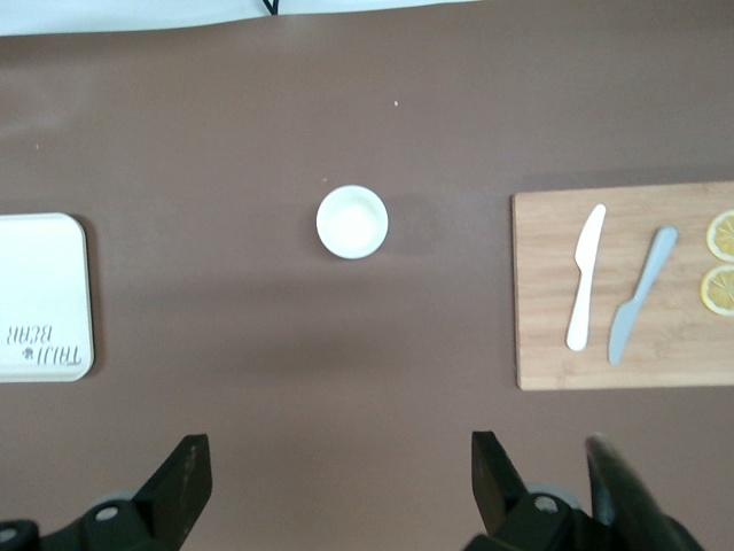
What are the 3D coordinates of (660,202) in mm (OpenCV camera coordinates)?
(339, -87, 514)

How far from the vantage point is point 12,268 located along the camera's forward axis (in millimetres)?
585

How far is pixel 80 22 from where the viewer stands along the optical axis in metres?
0.560

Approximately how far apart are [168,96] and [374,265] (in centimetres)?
33.9

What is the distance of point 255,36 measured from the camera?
0.548 meters

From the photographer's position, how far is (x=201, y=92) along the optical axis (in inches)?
21.93

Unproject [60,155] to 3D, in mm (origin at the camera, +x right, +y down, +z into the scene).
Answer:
(-405, -159, 575)

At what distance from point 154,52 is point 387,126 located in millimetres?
312

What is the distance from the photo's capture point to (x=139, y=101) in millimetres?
563

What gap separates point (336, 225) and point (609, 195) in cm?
32.2

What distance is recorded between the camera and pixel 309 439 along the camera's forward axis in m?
0.574

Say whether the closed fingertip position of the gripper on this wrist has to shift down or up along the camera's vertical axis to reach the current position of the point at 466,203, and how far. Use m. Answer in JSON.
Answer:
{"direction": "up", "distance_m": 0.150}

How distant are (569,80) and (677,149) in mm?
151

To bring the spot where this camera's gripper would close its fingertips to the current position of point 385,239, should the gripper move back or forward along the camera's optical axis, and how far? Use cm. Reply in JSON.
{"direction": "forward", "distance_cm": 38.9}

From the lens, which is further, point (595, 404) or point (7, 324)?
point (7, 324)

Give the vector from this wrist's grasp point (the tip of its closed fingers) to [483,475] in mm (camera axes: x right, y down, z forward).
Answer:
(45, 0, -31)

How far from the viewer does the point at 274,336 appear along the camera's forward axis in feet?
1.868

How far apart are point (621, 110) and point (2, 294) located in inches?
32.37

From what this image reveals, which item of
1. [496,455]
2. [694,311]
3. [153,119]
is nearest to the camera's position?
[496,455]

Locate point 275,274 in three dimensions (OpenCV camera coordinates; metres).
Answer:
(-0.119, -0.003, 0.565)

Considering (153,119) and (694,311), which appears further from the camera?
(153,119)

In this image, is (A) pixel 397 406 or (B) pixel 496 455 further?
(A) pixel 397 406

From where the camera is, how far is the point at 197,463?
0.139m

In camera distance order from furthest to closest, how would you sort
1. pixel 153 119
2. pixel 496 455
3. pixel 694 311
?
1. pixel 153 119
2. pixel 694 311
3. pixel 496 455

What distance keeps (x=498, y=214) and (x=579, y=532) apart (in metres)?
0.474

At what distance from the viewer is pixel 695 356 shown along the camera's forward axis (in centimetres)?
52.2

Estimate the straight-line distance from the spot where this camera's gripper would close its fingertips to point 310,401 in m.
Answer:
0.424
